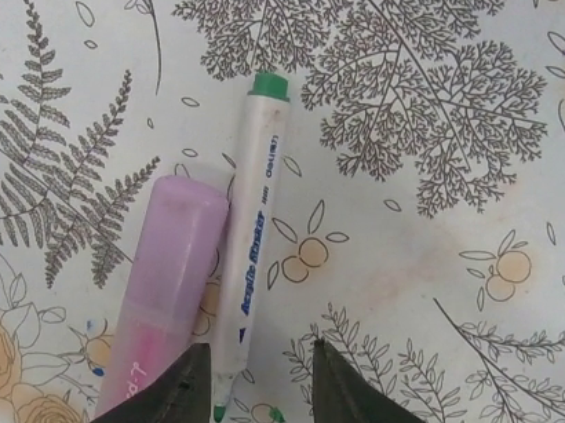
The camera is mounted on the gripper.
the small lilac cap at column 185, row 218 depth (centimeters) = 16
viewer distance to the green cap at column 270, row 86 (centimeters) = 16
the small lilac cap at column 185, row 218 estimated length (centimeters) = 5
